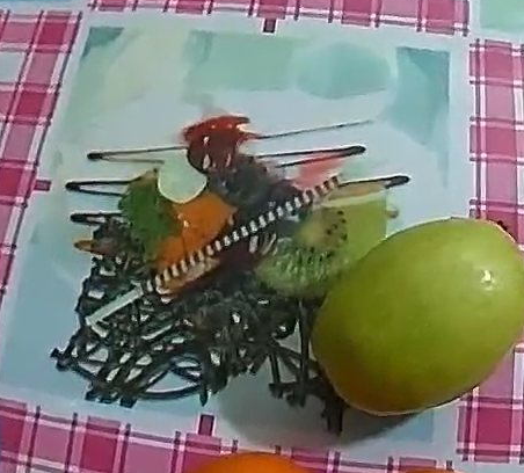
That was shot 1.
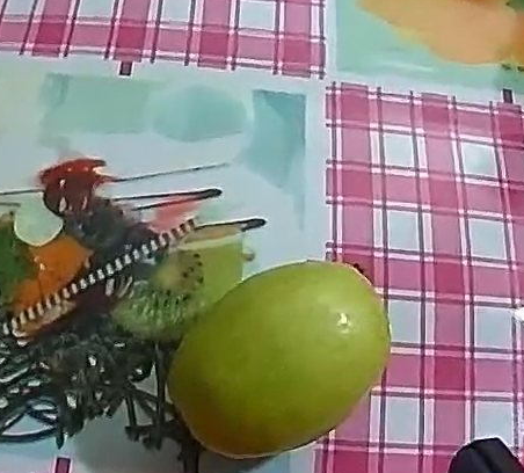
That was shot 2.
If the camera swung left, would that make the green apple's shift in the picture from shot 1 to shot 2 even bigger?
no
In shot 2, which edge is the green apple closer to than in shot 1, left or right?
left
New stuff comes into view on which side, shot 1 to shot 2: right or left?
right
